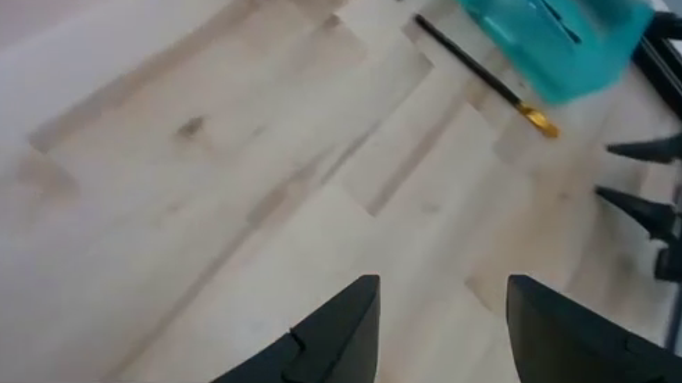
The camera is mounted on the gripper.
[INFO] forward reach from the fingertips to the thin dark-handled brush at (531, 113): 35.9 cm
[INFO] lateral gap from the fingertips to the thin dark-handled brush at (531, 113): 11.3 cm right
